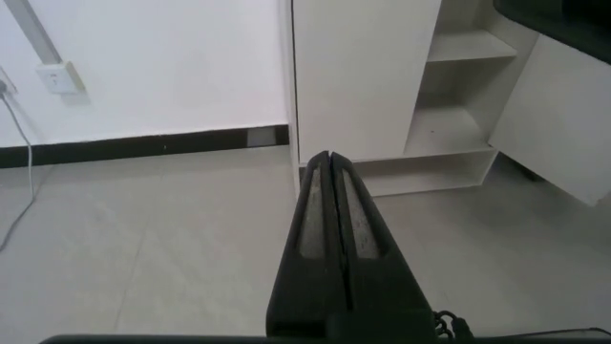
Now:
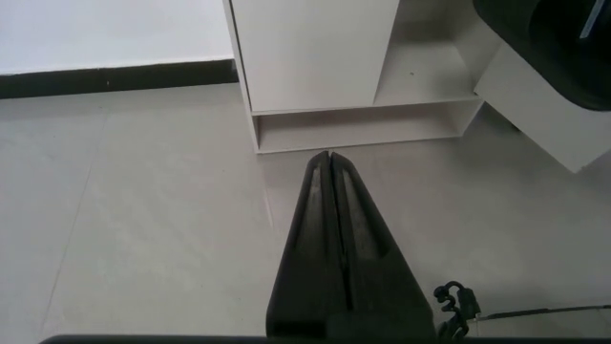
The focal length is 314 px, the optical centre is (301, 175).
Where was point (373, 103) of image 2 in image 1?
[403, 154]
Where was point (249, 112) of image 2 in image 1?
[297, 164]
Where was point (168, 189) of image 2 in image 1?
[221, 236]
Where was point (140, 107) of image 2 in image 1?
[192, 167]
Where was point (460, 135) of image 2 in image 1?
[479, 184]
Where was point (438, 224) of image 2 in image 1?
[474, 262]
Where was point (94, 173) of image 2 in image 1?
[152, 223]
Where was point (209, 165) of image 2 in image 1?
[257, 215]
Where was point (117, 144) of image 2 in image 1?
[173, 198]
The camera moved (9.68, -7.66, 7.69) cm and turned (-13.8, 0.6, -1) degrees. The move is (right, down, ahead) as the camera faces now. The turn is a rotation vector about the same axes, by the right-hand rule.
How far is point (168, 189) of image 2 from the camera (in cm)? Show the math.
In image 1: (221, 236)
Lens distortion: small
Without the rotation = (221, 236) rotated by (13.8, -0.6, 1) degrees = (218, 158)
Disparity in x = 218 − 168 = 50 px
Pixels from centre = 218 − 301 = -83 px
Depth = (focal length × move right − pixels from centre × move ahead) / disparity = (314 × 9.68 − (-83) × 7.69) / 50 = (3039.52 − (-638.27)) / 50 = 3677.79 / 50 = 73.6 cm
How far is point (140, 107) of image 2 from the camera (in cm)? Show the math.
In image 1: (192, 167)
Lens distortion: small
Without the rotation = (192, 167) rotated by (13.8, -0.6, 1) degrees = (185, 87)
Disparity in x = 185 − 140 = 45 px
Pixels from centre = 185 − 301 = -116 px
Depth = (focal length × move right − pixels from centre × move ahead) / disparity = (314 × 9.68 − (-116) × 7.69) / 45 = (3039.52 − (-892.04)) / 45 = 3931.56 / 45 = 87.4 cm
